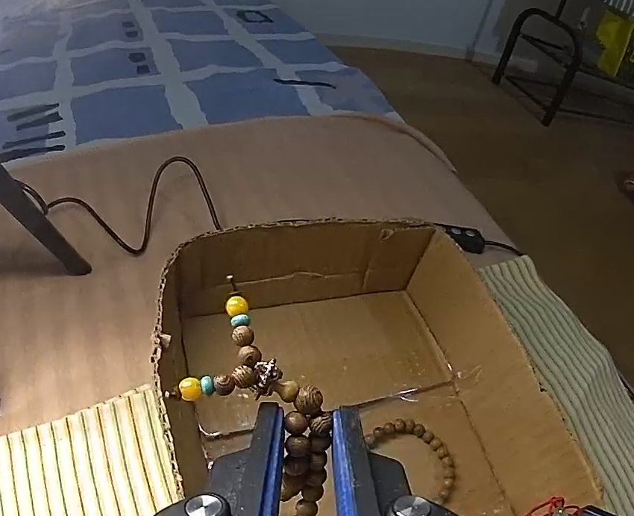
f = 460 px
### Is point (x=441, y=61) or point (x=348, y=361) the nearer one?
Point (x=348, y=361) is nearer the lens.

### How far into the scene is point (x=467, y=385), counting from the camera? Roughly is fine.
It's 0.26 m away.

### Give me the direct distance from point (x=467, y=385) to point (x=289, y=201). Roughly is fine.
Roughly 0.20 m.

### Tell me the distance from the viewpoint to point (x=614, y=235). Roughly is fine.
Maybe 1.10 m.

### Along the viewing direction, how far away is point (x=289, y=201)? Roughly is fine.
It's roughly 0.37 m from the lens.

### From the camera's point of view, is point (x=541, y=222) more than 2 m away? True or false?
false

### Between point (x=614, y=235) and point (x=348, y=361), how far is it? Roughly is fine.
Just about 1.17 m.

